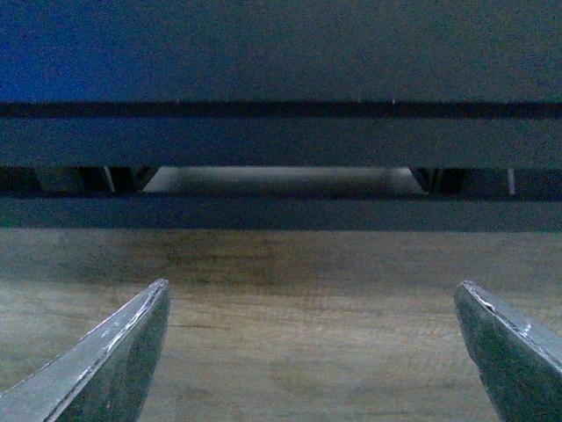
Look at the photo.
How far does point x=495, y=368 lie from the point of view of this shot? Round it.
About 3 in
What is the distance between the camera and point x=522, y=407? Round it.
About 3 in
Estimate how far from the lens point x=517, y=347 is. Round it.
About 3 in
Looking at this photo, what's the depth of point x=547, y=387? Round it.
About 3 in
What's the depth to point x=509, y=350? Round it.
About 3 in
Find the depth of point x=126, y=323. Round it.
About 3 in
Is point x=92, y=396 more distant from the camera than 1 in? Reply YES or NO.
YES
